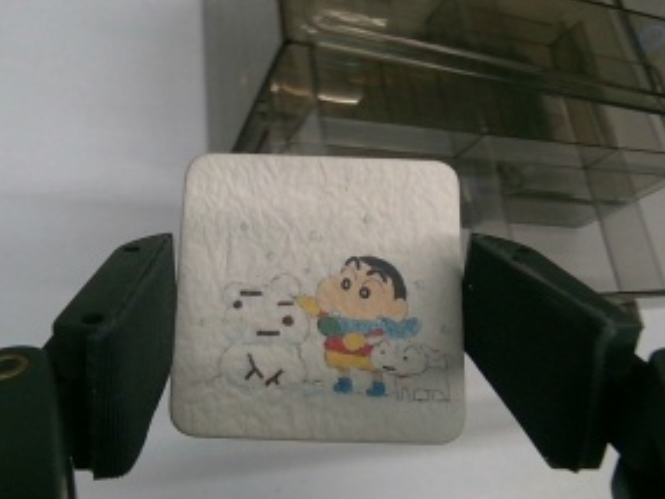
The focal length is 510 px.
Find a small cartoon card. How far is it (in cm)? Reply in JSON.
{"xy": [320, 329], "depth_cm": 8.9}
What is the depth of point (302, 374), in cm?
8.7
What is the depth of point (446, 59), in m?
0.171
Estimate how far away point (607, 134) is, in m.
0.214
